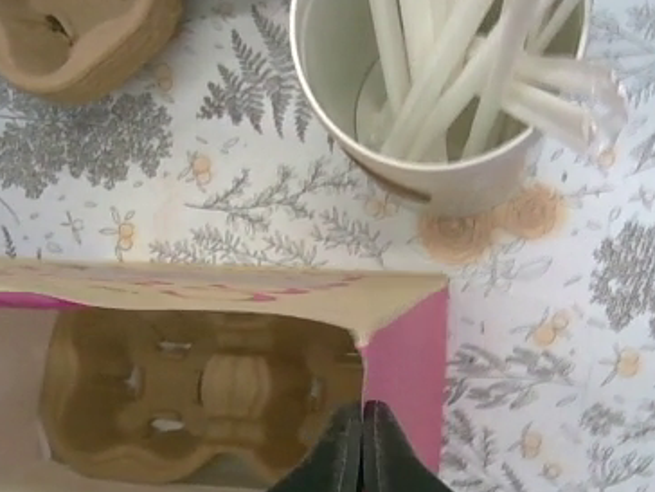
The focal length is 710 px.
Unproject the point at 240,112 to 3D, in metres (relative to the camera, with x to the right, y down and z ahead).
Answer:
(-0.050, -0.076, 0.426)

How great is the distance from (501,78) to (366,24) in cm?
10.3

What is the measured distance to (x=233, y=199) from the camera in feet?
1.39

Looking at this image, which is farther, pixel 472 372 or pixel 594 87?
pixel 472 372

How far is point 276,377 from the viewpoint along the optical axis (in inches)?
13.06

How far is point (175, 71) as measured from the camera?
435mm

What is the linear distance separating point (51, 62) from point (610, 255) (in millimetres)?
319

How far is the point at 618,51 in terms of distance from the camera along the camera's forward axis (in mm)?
384

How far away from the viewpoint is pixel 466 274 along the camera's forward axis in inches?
15.48

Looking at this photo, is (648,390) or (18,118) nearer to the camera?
(648,390)

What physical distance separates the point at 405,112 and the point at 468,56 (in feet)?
0.14

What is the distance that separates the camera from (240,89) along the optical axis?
16.79 inches

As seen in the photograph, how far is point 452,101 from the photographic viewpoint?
298 millimetres

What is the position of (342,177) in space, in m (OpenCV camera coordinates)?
(0.009, -0.038, 0.411)

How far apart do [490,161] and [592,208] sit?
0.523 feet

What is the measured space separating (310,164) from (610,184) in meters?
0.17

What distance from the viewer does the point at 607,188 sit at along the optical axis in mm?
380

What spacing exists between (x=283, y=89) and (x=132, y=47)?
87 millimetres

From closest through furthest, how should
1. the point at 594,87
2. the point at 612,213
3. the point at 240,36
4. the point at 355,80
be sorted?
the point at 594,87 < the point at 355,80 < the point at 612,213 < the point at 240,36

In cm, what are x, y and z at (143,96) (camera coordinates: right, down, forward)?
(-10.9, -8.7, 43.9)

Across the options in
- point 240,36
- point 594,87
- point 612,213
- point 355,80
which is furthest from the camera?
point 240,36

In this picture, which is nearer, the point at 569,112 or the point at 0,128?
the point at 569,112

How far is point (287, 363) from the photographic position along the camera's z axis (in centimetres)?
33.5
